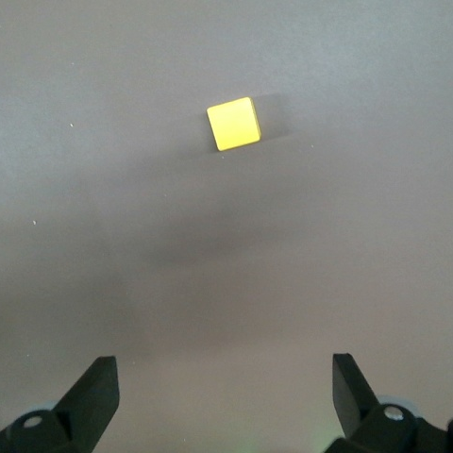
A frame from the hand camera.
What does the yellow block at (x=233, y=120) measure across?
5.2 centimeters
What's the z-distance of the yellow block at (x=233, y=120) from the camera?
41.5 centimeters
